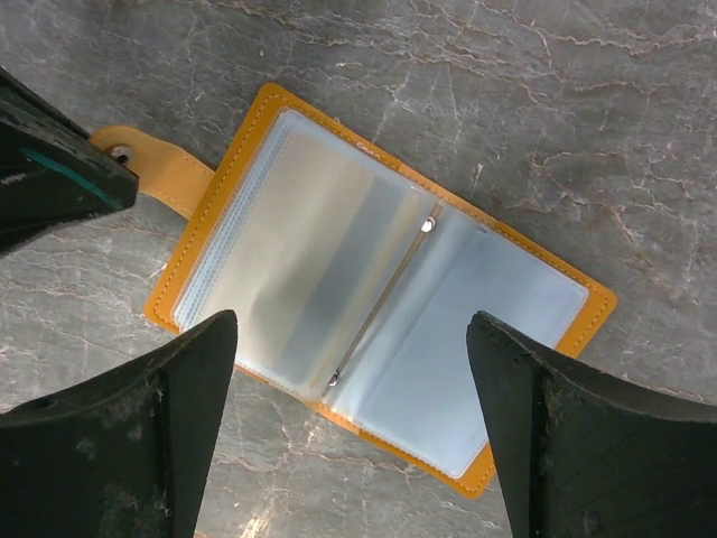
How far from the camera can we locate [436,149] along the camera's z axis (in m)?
0.168

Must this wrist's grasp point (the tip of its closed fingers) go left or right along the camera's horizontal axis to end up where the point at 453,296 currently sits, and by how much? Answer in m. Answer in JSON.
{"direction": "right", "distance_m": 0.039}

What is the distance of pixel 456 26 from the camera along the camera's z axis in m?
0.160

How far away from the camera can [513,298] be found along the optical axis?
0.554 feet

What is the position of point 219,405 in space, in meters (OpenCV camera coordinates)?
(-0.041, 0.040, 0.131)

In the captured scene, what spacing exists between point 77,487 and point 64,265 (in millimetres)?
139

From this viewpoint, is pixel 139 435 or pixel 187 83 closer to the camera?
pixel 139 435

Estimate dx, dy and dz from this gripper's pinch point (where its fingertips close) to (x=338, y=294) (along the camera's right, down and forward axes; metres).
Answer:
(-0.005, -0.009, 0.020)

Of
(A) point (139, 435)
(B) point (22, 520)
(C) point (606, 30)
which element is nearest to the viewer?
(B) point (22, 520)

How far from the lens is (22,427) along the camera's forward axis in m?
0.056

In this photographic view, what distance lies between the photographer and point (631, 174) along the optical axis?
0.170 m

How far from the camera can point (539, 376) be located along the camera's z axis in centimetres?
9.3

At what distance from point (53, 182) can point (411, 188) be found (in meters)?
0.112

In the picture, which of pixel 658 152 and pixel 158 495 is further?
pixel 658 152

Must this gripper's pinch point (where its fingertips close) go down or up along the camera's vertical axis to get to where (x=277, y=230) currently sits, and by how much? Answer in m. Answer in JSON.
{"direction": "up", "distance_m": 0.033}

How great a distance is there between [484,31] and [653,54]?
0.210 ft

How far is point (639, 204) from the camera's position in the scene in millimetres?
172

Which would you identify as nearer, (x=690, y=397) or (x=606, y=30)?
(x=606, y=30)

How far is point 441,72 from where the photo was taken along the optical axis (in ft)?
0.534

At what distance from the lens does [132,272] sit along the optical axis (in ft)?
0.577

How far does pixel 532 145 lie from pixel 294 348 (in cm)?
12.1

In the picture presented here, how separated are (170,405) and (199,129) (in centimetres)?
11.0

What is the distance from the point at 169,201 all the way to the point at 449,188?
0.109 m

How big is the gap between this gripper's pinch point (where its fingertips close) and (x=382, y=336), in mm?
28

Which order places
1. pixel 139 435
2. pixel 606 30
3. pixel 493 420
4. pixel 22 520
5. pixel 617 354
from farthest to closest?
pixel 617 354 → pixel 606 30 → pixel 493 420 → pixel 139 435 → pixel 22 520

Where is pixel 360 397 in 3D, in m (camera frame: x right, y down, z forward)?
(0.001, 0.051, 0.177)

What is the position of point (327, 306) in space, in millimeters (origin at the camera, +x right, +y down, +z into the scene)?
(-11, 14, 170)
